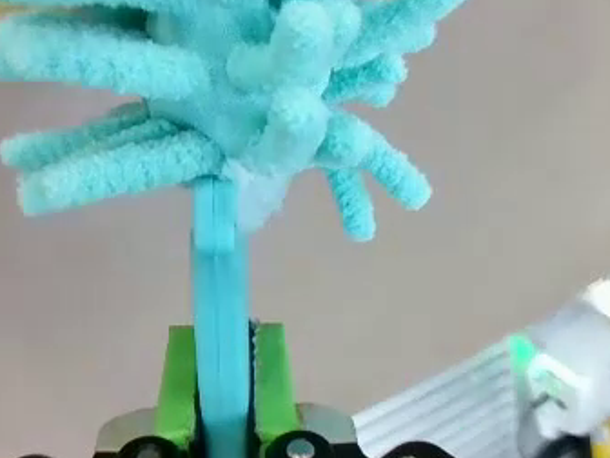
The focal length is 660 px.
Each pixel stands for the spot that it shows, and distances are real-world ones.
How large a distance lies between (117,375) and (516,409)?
0.65m

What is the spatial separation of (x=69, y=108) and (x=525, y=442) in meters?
0.85

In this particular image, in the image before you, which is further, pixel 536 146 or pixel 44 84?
pixel 536 146

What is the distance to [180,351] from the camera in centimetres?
13.5

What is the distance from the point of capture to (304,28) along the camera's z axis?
3.86 inches

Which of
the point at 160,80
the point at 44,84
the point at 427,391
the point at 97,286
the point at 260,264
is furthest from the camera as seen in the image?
the point at 427,391

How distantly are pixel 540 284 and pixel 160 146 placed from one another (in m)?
0.66

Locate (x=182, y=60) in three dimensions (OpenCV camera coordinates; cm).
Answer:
(-2.1, -2.9, 10.9)

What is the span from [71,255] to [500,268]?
42.5 cm

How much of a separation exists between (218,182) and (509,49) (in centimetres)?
55.8

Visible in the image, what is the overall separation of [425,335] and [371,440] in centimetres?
25.6

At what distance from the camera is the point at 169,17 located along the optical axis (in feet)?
0.35

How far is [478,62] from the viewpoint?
1.950 ft

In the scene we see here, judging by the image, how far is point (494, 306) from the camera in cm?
67.6

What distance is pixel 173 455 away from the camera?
107 mm

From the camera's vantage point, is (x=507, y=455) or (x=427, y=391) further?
(x=507, y=455)

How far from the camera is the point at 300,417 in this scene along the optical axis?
12.2 cm

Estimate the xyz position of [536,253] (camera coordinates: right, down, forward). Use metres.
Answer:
(0.251, 0.027, 0.686)

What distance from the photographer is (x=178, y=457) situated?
4.22 inches

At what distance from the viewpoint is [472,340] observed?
675 mm

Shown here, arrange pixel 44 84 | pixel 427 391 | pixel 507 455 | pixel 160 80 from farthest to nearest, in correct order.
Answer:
pixel 507 455, pixel 427 391, pixel 44 84, pixel 160 80

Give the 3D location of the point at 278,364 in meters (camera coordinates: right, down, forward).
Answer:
(-0.005, 0.027, 0.131)

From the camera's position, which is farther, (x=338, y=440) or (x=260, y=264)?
(x=260, y=264)
